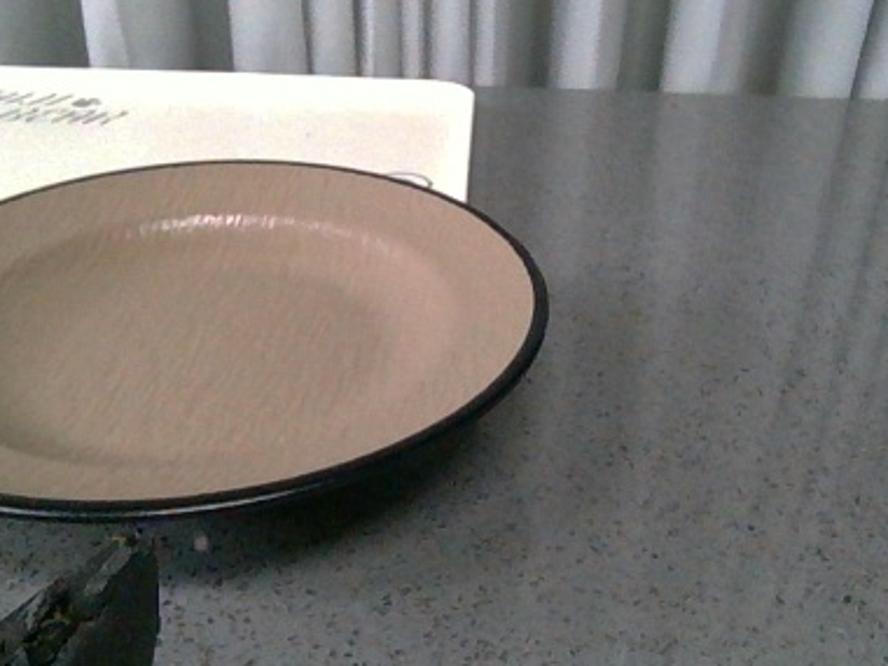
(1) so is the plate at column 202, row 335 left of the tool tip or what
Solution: Yes.
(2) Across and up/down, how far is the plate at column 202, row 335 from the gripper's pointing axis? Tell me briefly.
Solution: Move the gripper 3.7 inches left and 3.7 inches down.
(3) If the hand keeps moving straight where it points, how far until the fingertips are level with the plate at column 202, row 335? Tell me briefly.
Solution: About 8.6 inches along the axis.
